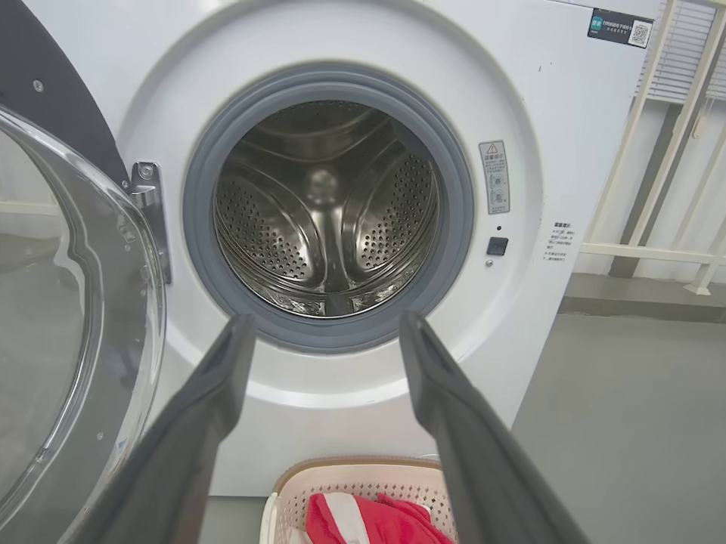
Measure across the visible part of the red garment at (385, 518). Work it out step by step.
Actual size ≈ 18.1 cm
Opposite edges: (307, 518), (429, 518)
Size in pixels = 429 - 307 = 122 px
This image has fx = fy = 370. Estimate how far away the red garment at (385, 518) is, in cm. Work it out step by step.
Depth = focal length · actual size / size in pixels = 370 · 18.1 / 122 = 54.9 cm
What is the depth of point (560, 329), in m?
1.311
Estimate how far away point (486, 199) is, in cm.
41.2
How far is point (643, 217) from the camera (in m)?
1.338
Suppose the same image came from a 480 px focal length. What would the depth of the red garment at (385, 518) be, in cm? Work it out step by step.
Depth = focal length · actual size / size in pixels = 480 · 18.1 / 122 = 71.2 cm
